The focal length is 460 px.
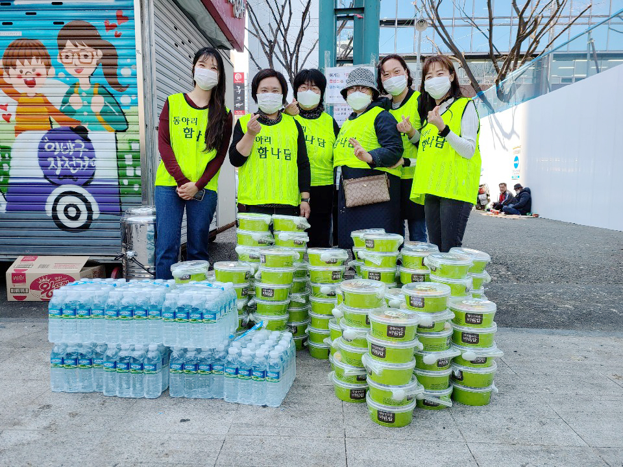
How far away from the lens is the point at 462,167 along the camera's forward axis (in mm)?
3432

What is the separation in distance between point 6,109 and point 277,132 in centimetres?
335

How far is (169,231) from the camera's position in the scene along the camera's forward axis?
152 inches

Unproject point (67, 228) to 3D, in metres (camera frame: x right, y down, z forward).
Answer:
(-2.74, -0.05, 5.17)

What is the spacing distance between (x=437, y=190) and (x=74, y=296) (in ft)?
8.44

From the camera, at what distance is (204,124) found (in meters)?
3.89

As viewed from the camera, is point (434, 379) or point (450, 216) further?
point (450, 216)

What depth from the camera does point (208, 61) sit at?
3822 millimetres

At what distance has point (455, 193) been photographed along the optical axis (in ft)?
11.2

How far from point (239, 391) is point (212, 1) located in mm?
4987

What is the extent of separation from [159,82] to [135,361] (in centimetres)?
359

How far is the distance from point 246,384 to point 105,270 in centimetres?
329

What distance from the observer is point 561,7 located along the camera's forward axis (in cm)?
1619

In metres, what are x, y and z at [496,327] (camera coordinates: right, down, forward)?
(1.11, 0.57, 2.77)

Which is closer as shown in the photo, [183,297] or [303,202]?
[183,297]

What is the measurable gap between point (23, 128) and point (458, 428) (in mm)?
5213

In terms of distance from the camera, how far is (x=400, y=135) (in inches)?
155

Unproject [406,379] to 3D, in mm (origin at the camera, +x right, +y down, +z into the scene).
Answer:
(521, 801, 2520)

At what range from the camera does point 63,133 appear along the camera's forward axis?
5.04 meters

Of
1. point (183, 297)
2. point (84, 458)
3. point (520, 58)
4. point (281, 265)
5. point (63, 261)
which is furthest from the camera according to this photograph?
point (520, 58)

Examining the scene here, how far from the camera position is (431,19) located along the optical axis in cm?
1722

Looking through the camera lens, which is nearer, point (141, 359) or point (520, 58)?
point (141, 359)

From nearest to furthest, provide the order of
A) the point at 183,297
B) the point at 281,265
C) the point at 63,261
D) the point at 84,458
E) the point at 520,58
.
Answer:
the point at 84,458 < the point at 183,297 < the point at 281,265 < the point at 63,261 < the point at 520,58
